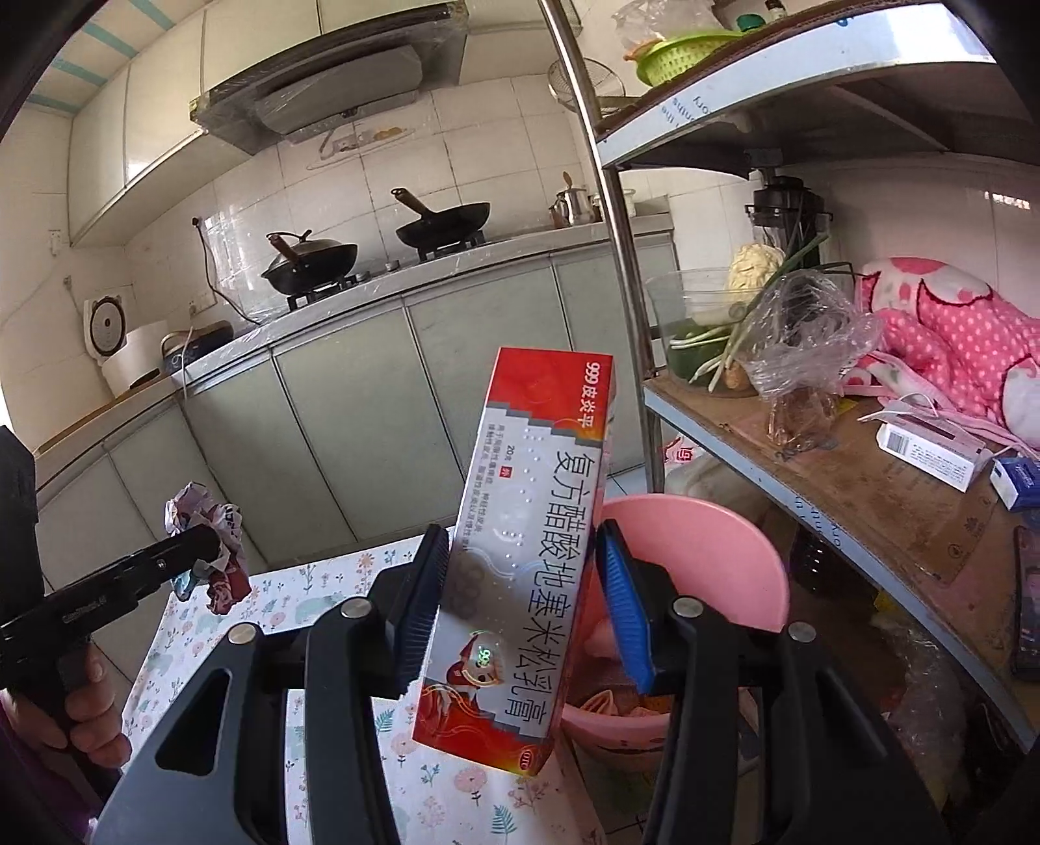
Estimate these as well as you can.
Input: If the pink bin located at (702, 559) were shoved to the right across the picture, would it head toward the middle or the edge? Return JSON.
Output: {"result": "the edge"}
Input: Is a leftward sweep from the image centre the one that risks meeting the pink bin located at (702, 559)? Return JSON.
Output: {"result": "no"}
